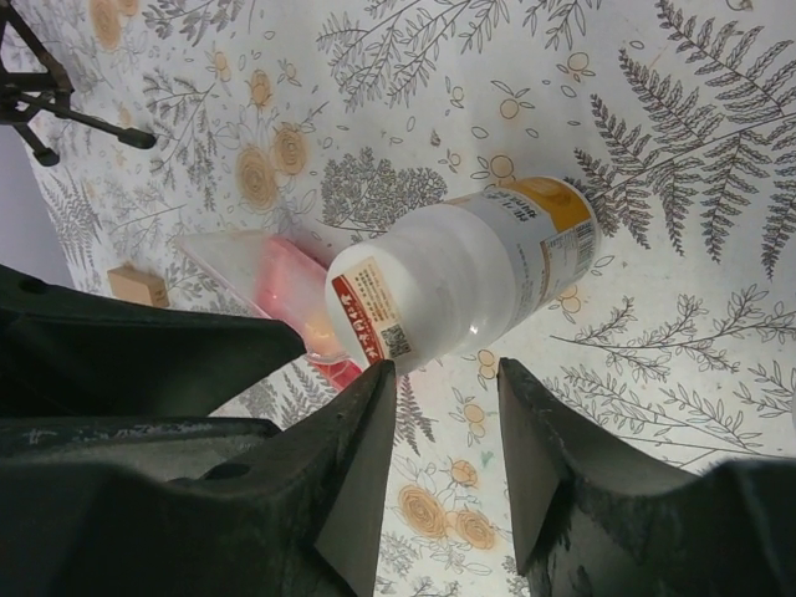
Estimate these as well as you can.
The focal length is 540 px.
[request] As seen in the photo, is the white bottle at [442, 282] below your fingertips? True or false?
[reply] False.
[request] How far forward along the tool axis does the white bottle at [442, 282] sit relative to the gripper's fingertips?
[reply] 1.4 centimetres.
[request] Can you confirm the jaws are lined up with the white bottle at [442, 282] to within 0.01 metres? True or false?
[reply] False.
